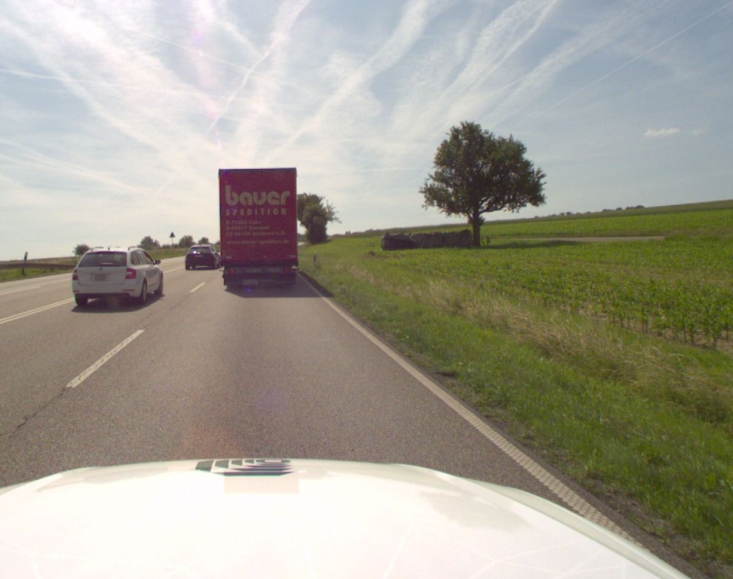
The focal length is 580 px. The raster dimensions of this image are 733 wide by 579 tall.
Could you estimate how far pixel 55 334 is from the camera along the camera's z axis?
9.23 metres

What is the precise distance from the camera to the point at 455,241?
2359 inches

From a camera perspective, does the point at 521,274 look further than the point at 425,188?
No

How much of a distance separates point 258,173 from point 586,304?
33.0 ft

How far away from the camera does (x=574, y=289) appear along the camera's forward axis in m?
21.3

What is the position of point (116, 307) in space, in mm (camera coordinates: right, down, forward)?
(-6073, 471, 13220)

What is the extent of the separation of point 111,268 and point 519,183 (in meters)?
48.4

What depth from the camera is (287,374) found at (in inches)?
264

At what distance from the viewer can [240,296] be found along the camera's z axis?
16.1m

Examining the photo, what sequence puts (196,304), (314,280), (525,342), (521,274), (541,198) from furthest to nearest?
(541,198) > (521,274) > (314,280) > (196,304) > (525,342)

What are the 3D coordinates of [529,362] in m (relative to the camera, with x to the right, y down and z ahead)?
(1.78, 0.81, 7.47)

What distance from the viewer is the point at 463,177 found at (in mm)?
57352

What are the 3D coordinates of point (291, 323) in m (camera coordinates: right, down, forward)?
(-1.48, 0.62, 10.91)

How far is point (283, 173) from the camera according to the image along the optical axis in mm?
18243

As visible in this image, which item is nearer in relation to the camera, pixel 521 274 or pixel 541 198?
pixel 521 274

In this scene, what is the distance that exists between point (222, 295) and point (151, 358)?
29.3 ft

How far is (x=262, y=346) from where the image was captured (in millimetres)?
8429

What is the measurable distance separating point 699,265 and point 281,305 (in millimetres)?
19457

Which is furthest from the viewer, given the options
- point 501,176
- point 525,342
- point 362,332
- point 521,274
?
point 501,176

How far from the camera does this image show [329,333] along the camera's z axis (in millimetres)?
9710

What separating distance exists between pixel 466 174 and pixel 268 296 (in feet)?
139

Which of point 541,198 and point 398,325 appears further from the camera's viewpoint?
point 541,198

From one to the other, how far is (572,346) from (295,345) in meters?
3.88
